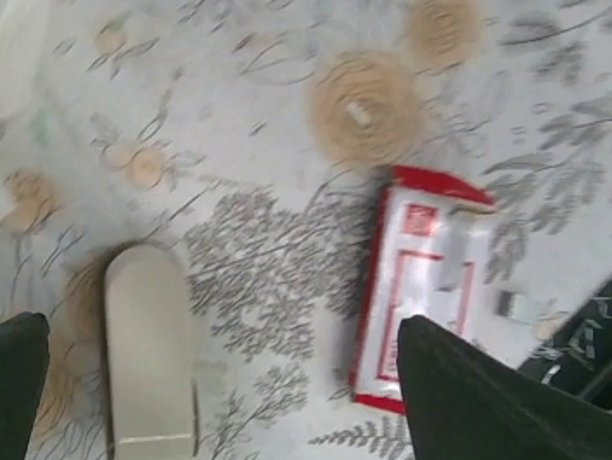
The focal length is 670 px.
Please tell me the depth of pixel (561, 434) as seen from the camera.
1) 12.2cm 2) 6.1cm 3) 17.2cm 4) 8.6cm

4) 8.6cm

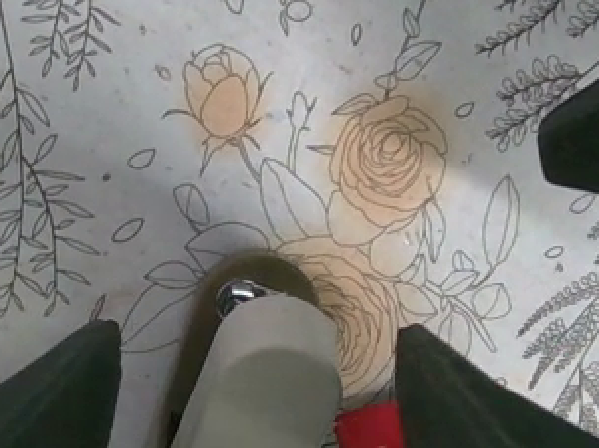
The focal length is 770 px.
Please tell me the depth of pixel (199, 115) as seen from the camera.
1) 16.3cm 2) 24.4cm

1) 16.3cm

